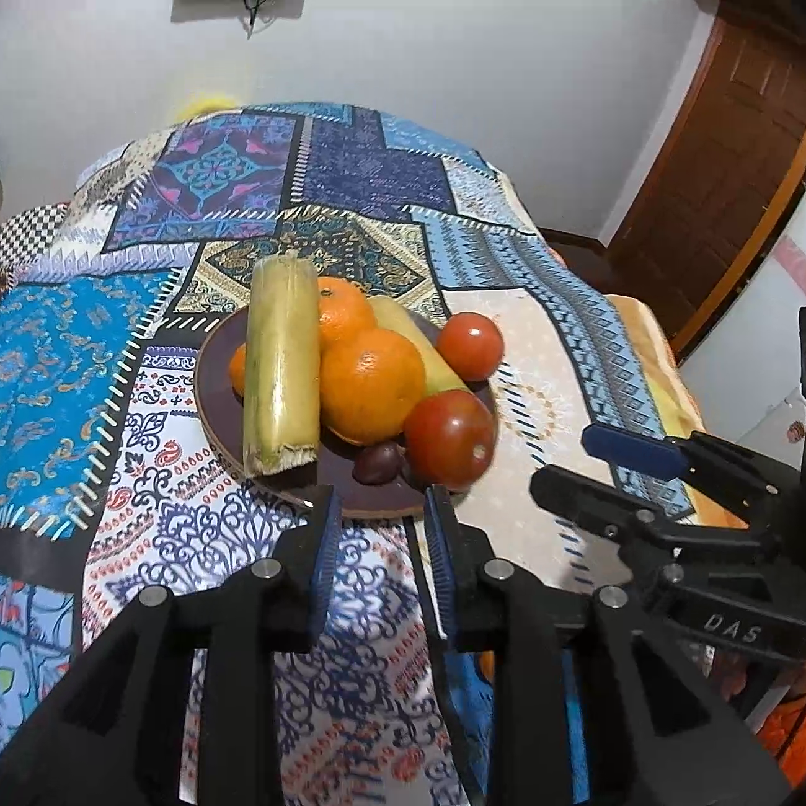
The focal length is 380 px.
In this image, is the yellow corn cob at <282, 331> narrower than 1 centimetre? No.
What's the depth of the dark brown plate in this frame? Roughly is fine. About 20 centimetres.
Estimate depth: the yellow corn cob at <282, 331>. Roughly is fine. About 17 centimetres.
